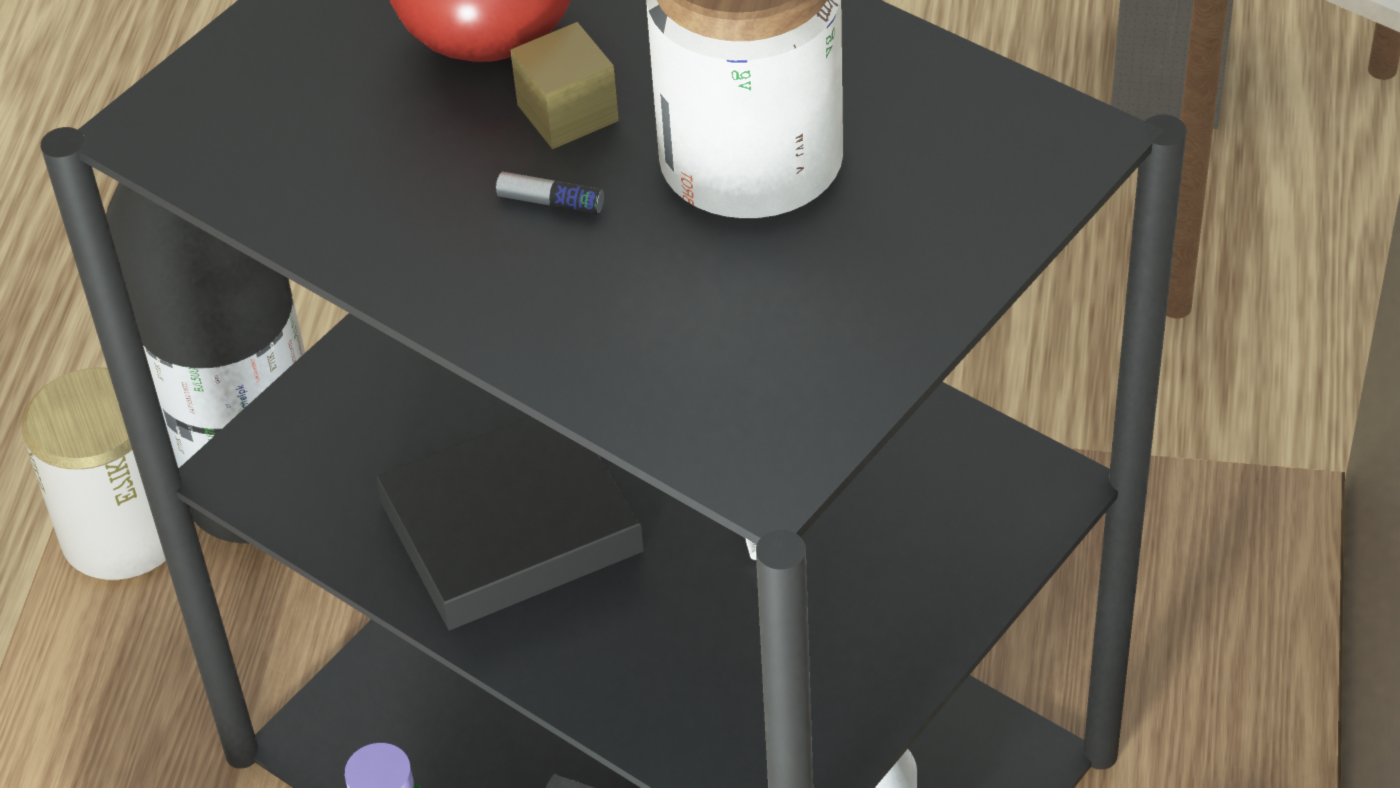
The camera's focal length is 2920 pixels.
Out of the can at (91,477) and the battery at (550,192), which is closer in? The battery.
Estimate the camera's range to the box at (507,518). 1.37 m.
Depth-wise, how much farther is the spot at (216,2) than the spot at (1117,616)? 1.50 m.
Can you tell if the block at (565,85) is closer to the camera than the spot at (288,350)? Yes.
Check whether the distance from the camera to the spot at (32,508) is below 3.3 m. Yes.
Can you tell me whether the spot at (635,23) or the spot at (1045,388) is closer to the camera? The spot at (635,23).
